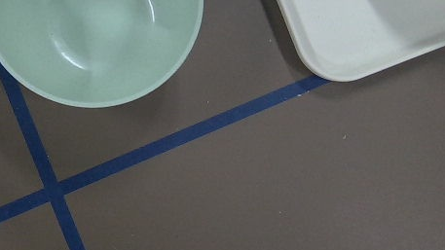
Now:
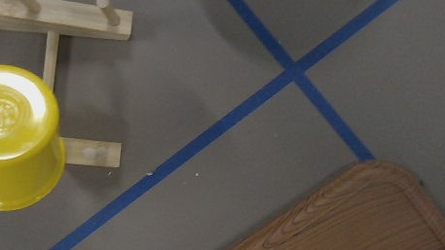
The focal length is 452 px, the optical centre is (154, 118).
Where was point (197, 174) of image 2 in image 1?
out of view
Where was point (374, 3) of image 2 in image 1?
[156, 141]
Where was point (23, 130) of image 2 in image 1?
out of view
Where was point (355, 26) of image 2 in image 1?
[131, 161]
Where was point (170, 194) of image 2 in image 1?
out of view
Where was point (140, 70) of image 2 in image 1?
out of view
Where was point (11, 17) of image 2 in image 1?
out of view
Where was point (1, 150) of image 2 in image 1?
out of view
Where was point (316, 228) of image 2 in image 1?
out of view
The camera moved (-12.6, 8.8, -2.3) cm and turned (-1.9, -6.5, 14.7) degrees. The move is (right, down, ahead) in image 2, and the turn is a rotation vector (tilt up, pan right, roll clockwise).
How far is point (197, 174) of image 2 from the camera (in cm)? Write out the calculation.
In image 1: out of view, so can't triangulate
Depth by eye ≈ 34.5 cm
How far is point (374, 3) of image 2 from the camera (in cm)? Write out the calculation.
In image 1: (156, 141)
Lens distortion: small
Corrected for the turn = (156, 141) rotated by (1.9, 6.5, -14.7) degrees = (211, 118)
Disparity in x = 211 - 374 = -163 px
Pixels from centre = 211 - 154 = 57 px
Depth = (focal length · move right - pixels from centre · move ahead) / disparity = (452 · (-12.6) - 57 · (-2.3)) / (-163) = (-5695.2 - (-131.1)) / (-163) = -5564.1 / (-163) = 34.1 cm
